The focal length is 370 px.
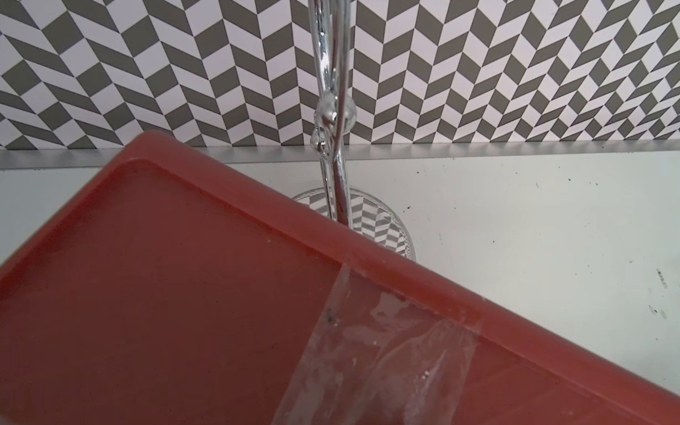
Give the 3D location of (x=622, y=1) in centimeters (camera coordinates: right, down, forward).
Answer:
(27.0, -18.8, 33.0)

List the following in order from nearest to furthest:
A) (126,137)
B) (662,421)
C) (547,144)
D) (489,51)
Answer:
(662,421)
(489,51)
(126,137)
(547,144)

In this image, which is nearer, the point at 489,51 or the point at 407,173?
the point at 489,51

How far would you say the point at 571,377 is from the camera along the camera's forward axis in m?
0.10

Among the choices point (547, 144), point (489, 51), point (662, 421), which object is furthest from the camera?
point (547, 144)

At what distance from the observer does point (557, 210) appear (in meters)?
0.41

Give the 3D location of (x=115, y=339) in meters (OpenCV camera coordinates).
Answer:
(-0.059, 0.032, 0.103)

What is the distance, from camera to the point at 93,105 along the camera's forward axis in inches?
14.96

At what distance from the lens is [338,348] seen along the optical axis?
0.10 metres

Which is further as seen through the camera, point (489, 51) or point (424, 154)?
point (424, 154)

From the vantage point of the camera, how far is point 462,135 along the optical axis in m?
0.46

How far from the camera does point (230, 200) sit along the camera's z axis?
0.12 metres

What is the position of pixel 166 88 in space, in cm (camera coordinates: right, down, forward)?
(-16.7, -11.3, 37.3)

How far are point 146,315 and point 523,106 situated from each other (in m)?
0.45

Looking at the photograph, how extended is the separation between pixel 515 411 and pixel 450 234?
0.986ft

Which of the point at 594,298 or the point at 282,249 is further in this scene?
the point at 594,298

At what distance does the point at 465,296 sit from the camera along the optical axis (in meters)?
0.11

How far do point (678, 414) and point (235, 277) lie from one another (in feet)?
0.43

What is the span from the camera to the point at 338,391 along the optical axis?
99mm

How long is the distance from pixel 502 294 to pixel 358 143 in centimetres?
22.3

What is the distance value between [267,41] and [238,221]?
0.27 metres

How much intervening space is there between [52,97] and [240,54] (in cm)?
18.2

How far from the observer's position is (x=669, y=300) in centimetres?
37.5
